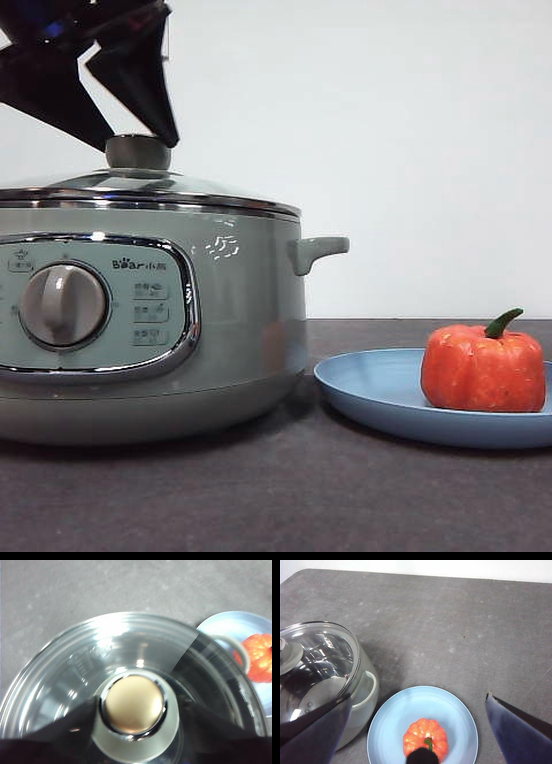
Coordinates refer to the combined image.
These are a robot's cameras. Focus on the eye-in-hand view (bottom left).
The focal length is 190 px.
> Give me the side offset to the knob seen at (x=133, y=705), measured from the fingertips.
Left by 0.3 centimetres.
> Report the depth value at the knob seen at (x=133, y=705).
Roughly 12.4 centimetres.
